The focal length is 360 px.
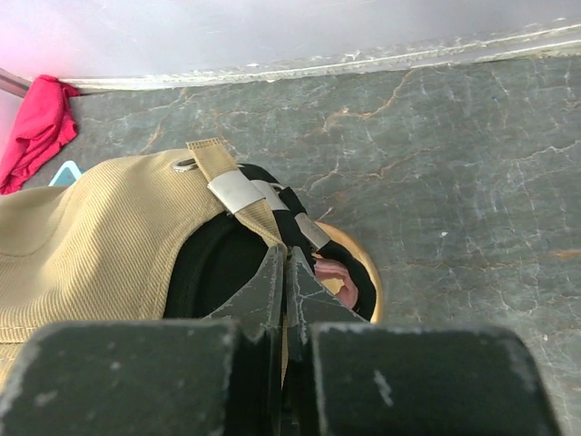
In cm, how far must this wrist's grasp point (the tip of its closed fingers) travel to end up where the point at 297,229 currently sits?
1.8

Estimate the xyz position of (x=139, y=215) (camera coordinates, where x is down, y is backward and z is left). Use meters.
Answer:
(-0.001, -0.142, 0.061)

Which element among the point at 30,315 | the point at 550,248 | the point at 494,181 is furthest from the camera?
the point at 494,181

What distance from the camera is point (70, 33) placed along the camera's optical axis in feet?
1.43

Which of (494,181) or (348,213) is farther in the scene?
(348,213)

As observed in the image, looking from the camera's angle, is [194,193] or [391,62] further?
[391,62]

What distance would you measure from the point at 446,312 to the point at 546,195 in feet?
0.41

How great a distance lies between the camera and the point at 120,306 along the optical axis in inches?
4.85

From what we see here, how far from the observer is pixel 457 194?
1.024 feet

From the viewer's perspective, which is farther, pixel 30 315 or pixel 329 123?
pixel 329 123

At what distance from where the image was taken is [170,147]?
0.49 m

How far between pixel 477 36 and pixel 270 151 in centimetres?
22.9

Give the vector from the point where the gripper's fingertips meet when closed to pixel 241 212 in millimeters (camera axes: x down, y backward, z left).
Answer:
(-20, 0, 19)

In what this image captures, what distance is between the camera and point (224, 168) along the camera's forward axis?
16.4 centimetres

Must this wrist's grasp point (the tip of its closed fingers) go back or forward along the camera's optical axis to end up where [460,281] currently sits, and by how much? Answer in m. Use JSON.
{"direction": "forward", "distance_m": 0.151}

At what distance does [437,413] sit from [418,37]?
355 millimetres

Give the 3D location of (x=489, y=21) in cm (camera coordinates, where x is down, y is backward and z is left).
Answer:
(-16.3, -28.9, -16.4)

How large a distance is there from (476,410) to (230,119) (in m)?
0.45

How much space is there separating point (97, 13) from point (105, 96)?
0.725 feet

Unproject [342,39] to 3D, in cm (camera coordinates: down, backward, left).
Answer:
(-17.1, -33.5, -5.0)

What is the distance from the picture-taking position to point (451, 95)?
32.8cm

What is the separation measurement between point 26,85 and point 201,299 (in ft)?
2.59

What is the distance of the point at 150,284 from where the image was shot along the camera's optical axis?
12.9 centimetres

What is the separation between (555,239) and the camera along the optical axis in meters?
0.28

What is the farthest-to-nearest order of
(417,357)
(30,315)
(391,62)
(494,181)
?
1. (391,62)
2. (494,181)
3. (30,315)
4. (417,357)

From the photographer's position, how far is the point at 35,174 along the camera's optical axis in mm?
630

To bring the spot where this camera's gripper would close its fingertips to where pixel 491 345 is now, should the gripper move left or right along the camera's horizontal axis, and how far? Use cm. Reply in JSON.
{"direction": "right", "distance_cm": 2.1}
